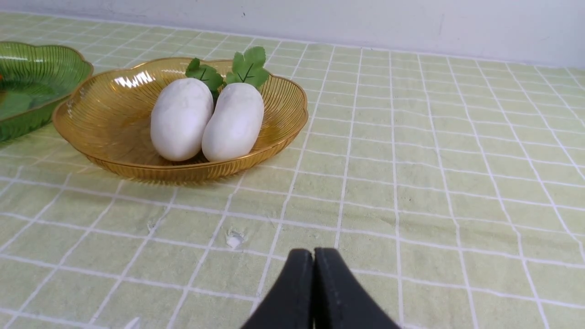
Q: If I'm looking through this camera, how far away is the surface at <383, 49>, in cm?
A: Approximately 74.4 cm.
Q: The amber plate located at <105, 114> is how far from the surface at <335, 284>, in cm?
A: Approximately 43.9 cm.
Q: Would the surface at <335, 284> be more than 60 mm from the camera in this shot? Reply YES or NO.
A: YES.
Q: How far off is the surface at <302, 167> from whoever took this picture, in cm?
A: Approximately 42.1 cm.
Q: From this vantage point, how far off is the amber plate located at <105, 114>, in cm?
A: Approximately 46.0 cm.
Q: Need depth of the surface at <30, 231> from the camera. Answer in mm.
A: Approximately 326 mm.
